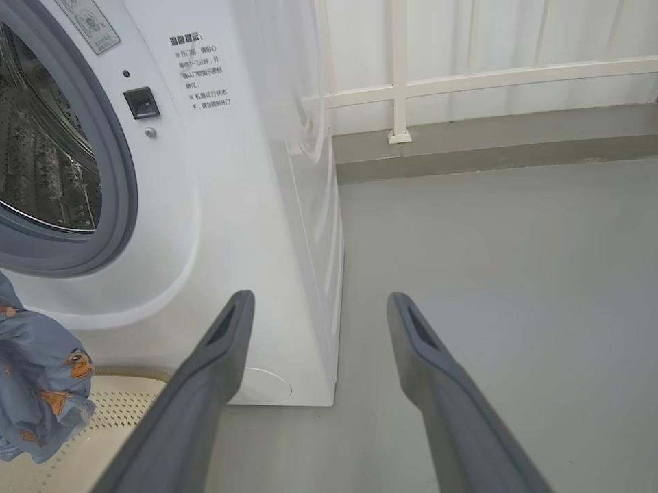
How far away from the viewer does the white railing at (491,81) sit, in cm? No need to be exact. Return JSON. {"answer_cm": 91}
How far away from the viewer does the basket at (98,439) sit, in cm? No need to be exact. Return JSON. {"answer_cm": 51}
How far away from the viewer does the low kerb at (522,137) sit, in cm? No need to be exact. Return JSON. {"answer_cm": 91}
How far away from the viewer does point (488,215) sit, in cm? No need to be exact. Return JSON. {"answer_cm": 78}
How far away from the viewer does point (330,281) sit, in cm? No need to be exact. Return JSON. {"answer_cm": 50}
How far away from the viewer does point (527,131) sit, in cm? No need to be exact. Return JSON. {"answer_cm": 93}
